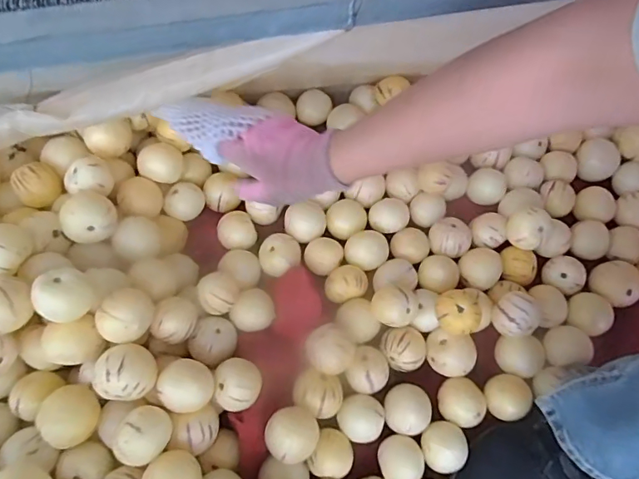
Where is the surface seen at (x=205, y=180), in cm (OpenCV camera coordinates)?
(-14.1, -7.3, 57.6)

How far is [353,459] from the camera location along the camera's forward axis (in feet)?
1.583

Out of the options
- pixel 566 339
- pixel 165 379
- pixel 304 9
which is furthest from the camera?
pixel 566 339

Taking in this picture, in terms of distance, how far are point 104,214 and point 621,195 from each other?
0.619m

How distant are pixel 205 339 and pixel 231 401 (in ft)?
0.243

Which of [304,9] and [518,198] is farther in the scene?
[518,198]

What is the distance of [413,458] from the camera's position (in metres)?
0.481

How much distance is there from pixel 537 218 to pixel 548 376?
0.176 meters

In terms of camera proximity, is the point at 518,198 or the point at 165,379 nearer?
the point at 165,379

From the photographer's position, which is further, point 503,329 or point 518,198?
point 518,198

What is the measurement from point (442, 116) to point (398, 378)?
11.71 inches

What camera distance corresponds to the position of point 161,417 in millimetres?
417

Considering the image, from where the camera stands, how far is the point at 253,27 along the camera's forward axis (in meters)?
0.359

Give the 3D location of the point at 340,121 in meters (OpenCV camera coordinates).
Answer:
(0.029, -0.159, 0.634)

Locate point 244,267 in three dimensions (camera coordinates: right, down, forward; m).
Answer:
(-0.087, 0.032, 0.539)

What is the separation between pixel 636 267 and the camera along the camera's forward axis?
559 millimetres

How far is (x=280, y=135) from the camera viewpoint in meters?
0.444

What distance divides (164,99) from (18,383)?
308mm

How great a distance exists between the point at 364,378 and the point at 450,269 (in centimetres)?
16.0

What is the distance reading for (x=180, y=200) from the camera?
554 millimetres

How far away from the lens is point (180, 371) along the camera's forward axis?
437 millimetres

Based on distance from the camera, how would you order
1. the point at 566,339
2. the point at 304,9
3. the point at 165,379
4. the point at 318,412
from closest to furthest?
the point at 304,9 < the point at 165,379 < the point at 318,412 < the point at 566,339

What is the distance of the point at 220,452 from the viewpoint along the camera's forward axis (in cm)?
46.1
